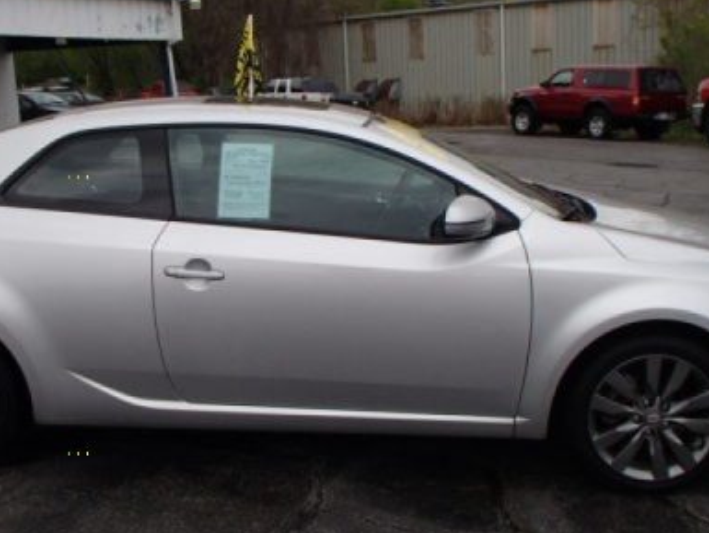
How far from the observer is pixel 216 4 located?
102 feet

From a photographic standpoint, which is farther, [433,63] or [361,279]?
[433,63]

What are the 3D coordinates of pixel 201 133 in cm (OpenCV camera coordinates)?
(-63, -55, 363)

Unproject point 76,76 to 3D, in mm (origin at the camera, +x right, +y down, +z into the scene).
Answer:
(-12977, -8859, 40673)

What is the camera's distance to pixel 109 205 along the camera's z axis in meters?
3.56

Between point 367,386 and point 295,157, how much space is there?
95cm

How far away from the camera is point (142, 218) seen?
350cm

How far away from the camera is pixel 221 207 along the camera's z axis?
352 centimetres

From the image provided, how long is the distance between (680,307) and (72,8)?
17.0m

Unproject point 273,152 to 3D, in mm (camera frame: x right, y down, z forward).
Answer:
(-330, -464, 3596)

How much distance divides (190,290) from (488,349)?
116 centimetres

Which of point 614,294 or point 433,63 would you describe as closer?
point 614,294

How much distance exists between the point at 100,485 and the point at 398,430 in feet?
4.03

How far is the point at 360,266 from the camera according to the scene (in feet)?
11.1

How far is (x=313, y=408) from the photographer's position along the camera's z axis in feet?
11.6

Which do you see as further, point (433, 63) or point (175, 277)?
point (433, 63)

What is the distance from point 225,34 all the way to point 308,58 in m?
3.48

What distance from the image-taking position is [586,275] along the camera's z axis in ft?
11.2

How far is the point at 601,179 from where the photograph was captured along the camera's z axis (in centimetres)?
1357

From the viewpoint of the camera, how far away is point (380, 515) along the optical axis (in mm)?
3383

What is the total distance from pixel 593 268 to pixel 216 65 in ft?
98.3
